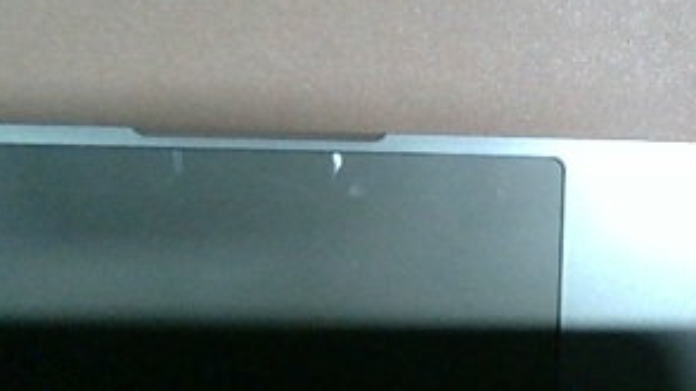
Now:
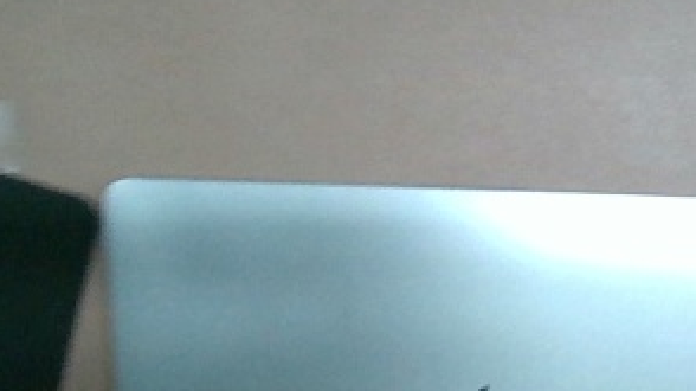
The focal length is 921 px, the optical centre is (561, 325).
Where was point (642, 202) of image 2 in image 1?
[595, 155]
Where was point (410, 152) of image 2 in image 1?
[141, 67]
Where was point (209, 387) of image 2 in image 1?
out of view
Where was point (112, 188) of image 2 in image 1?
out of view
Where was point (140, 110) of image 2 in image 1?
out of view
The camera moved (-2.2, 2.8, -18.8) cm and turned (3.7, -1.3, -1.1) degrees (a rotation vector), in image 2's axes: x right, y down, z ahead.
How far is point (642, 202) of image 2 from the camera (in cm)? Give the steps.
In image 1: (595, 155)
Lens distortion: small
With the camera's turn undone = (595, 155) rotated by (-3.7, 1.3, 1.1) degrees = (618, 217)
Disparity in x = 618 - 642 = -24 px
Pixels from centre = 618 - 561 = 57 px
Depth = (focal length * move right - pixels from centre * move ahead) / disparity = (921 * (-2.2) - 57 * (-18.8)) / (-24) = (-2026.2 - (-1071.6)) / (-24) = -954.6 / (-24) = 39.8 cm
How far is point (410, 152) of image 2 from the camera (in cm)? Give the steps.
In image 1: (141, 67)
Lens distortion: small
With the camera's turn undone = (141, 67) rotated by (-3.7, 1.3, 1.1) degrees = (177, 125)
Disparity in x = 177 - 410 = -233 px
Pixels from centre = 177 - 561 = -384 px
Depth = (focal length * move right - pixels from centre * move ahead) / disparity = (921 * (-2.2) - (-384) * (-18.8)) / (-233) = (-2026.2 - 7219.2) / (-233) = -9245.4 / (-233) = 39.7 cm
